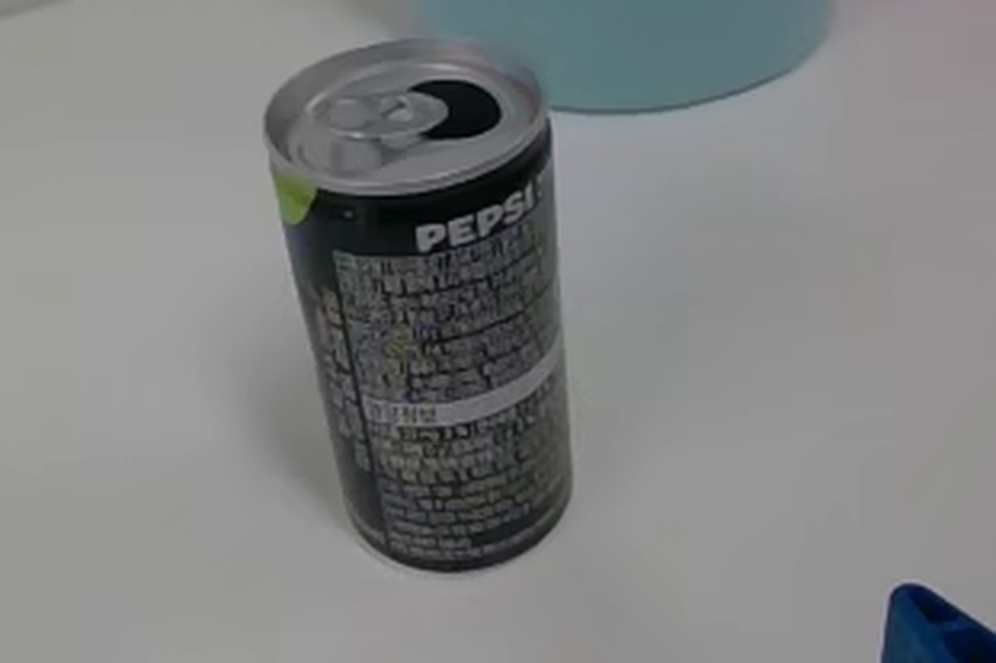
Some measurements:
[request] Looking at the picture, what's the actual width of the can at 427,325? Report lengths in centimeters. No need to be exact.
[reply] I'd say 5 cm.
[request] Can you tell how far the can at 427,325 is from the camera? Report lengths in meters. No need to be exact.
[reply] The can at 427,325 sits about 0.23 m away.
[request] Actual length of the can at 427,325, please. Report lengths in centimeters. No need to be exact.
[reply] 11 cm.
